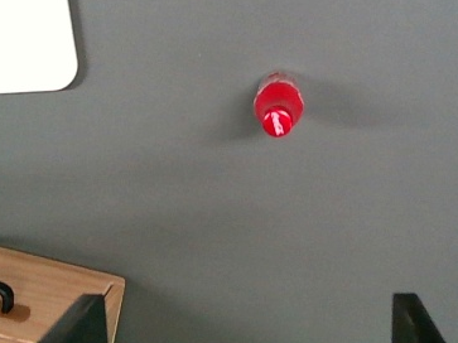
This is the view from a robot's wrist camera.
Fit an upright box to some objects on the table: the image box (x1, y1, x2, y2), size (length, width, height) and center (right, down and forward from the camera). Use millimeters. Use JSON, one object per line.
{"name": "red bottle", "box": [254, 72, 304, 137], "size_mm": [46, 41, 186], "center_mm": [53, -80, 512]}

